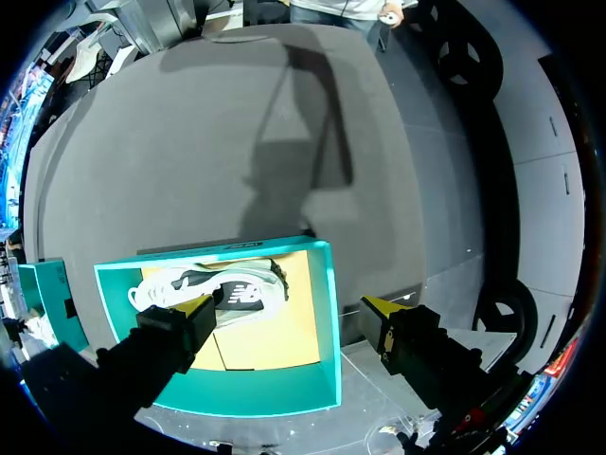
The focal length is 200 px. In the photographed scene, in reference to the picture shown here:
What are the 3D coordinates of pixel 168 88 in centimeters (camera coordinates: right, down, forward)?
(-32.0, -34.4, 33.3)

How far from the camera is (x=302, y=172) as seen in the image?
0.37m

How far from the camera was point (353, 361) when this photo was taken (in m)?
0.38

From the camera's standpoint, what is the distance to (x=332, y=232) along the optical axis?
0.38 meters

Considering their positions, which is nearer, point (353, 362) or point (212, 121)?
point (212, 121)

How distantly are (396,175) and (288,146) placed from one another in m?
0.24

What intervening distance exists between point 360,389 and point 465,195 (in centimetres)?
179.3

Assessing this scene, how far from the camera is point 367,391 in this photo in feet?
1.28

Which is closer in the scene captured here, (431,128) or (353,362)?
(353,362)

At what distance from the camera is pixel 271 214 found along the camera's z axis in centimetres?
36.6

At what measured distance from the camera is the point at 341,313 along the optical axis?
38.2 cm

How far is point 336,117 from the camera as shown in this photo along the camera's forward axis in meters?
0.38

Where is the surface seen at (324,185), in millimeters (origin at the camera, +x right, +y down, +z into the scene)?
(53, -80, 378)

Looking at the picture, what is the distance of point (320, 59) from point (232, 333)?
0.67 m

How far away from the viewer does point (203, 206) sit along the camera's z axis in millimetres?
351

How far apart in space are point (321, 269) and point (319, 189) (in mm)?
169

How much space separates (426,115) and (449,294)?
5.191ft

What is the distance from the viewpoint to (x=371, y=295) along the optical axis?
15.34 inches

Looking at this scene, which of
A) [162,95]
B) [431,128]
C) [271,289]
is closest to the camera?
[271,289]

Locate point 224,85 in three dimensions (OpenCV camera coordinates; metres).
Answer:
(-0.162, -0.319, 0.351)

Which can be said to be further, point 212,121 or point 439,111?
point 439,111

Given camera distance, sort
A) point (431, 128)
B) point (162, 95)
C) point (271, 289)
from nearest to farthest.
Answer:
point (271, 289) → point (162, 95) → point (431, 128)

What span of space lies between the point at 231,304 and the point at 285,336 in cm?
14.1
